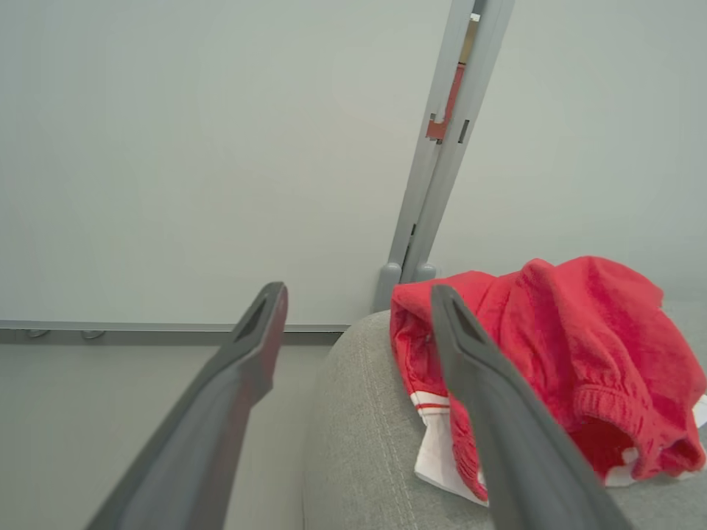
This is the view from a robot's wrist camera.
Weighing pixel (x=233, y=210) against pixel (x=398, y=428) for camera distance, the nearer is pixel (x=398, y=428).
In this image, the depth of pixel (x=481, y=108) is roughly fifty-five centimetres.
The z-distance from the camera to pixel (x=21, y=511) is forty-five centimetres.
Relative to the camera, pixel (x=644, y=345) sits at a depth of twenty-one centimetres.
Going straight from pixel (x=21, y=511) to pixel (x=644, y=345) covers seventy-two centimetres.
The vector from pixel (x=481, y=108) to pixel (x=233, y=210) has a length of forty-two centimetres.
